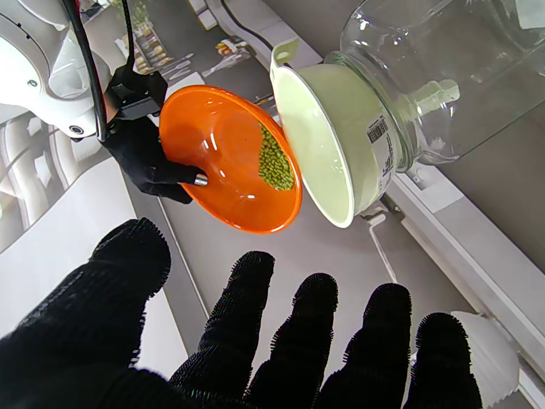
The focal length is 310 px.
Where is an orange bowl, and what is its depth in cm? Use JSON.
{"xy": [212, 120], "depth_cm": 32.3}
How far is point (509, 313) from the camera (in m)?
0.40
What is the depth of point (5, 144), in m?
0.79
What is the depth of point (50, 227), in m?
0.64
